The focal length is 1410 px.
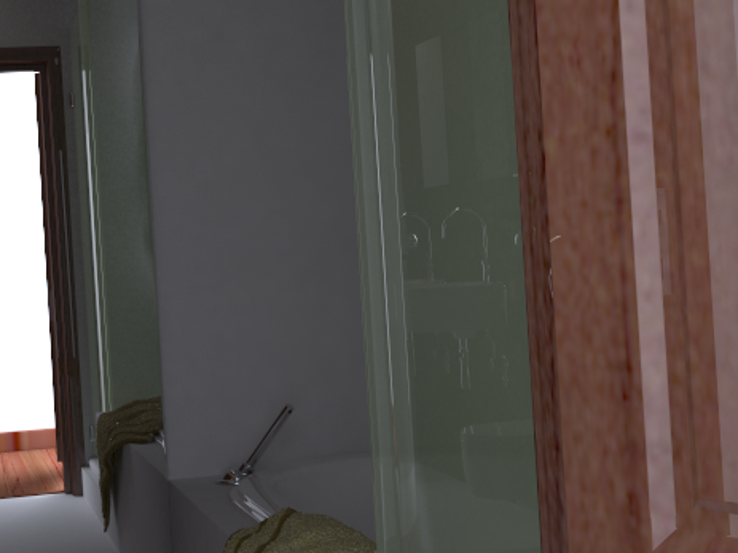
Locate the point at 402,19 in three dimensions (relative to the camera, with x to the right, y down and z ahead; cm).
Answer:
(5, -35, 196)

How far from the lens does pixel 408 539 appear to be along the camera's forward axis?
2083 millimetres

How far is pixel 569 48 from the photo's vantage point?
117cm

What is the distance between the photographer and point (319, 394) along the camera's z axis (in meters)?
3.95

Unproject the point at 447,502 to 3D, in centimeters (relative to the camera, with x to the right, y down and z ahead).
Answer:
(10, 30, 192)

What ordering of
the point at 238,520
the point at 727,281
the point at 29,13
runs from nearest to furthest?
the point at 727,281, the point at 238,520, the point at 29,13

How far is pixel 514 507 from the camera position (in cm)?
170

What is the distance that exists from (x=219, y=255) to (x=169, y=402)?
1.38 ft

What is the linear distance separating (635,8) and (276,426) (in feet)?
8.68

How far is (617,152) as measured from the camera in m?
1.14

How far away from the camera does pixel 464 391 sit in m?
1.83

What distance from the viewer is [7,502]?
367 cm

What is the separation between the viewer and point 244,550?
2837 mm

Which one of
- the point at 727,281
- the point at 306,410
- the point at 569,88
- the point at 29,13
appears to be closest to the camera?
the point at 727,281

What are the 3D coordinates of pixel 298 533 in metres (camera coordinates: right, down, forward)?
(-0.14, 0.51, 2.82)

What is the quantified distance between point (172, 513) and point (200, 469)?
14 centimetres

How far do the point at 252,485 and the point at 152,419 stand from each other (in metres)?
0.44

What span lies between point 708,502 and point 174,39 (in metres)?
2.93

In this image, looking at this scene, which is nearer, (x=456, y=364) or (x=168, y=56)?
(x=456, y=364)

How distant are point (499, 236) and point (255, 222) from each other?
7.39 ft

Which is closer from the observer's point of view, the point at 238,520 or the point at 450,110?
the point at 450,110

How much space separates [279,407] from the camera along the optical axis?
3.91 metres

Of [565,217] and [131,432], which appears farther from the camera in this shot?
[131,432]
